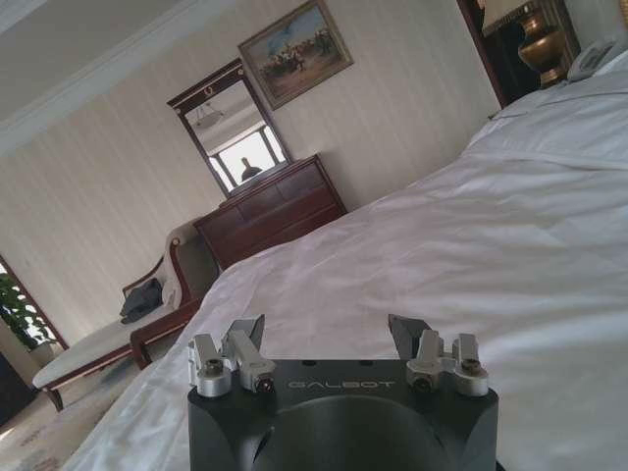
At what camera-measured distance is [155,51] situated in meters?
3.271

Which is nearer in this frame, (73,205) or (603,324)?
(603,324)

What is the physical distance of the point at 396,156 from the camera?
3398 millimetres

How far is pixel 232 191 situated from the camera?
137.25 inches

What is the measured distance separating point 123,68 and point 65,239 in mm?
1726

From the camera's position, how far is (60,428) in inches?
114.72

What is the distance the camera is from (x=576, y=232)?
0.568 metres

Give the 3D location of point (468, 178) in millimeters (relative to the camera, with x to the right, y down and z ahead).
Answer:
(468, -179, 1132)

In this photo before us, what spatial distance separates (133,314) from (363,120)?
2.575m

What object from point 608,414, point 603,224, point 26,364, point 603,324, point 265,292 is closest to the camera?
point 608,414

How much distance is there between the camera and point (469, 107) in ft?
10.709

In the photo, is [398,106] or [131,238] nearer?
[398,106]

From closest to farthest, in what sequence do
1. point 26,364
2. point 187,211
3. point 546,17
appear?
point 546,17
point 187,211
point 26,364

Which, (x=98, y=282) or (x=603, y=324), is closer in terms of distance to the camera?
(x=603, y=324)

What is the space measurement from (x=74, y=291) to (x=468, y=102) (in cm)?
412.7

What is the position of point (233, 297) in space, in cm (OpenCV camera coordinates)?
(-23.9, 18.5, 120.1)

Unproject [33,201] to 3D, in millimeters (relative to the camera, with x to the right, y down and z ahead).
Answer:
(-2637, -354, 3641)

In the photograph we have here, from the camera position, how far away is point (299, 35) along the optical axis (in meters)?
3.199

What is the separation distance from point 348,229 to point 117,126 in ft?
9.894

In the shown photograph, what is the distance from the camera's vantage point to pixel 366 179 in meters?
3.459

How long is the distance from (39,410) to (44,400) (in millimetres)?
246

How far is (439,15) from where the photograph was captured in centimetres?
311.2

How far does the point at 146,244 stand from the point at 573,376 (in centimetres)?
380.7
